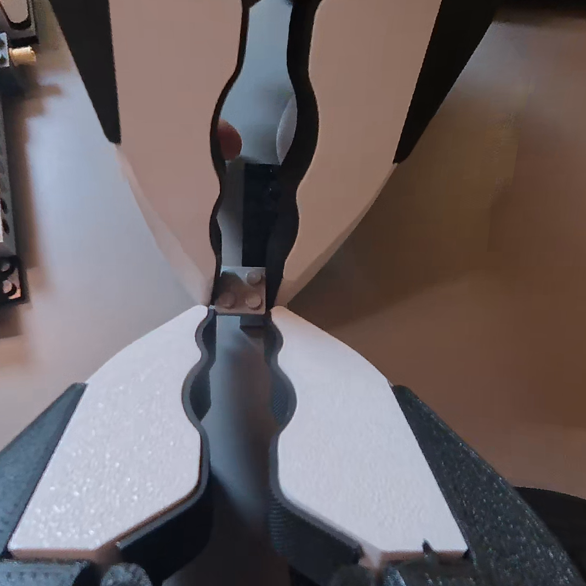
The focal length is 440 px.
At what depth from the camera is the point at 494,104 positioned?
20.2 cm

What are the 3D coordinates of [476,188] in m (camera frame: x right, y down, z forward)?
(0.068, -0.038, 0.186)

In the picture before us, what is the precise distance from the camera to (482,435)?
0.150 m

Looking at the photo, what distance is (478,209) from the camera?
0.182 m

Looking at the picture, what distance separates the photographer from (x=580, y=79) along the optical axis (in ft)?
0.695

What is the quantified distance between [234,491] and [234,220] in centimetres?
9.6

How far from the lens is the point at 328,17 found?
10.0cm

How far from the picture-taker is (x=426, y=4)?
0.337 feet

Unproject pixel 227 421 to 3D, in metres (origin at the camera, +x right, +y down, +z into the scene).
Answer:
(-0.022, 0.043, 0.140)

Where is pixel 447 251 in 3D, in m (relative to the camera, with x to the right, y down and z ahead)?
(0.055, -0.013, 0.174)

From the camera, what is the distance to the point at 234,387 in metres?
0.144

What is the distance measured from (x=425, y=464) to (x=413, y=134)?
0.079 metres

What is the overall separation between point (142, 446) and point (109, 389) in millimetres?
19

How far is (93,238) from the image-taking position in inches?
6.18

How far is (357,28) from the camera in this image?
102 millimetres
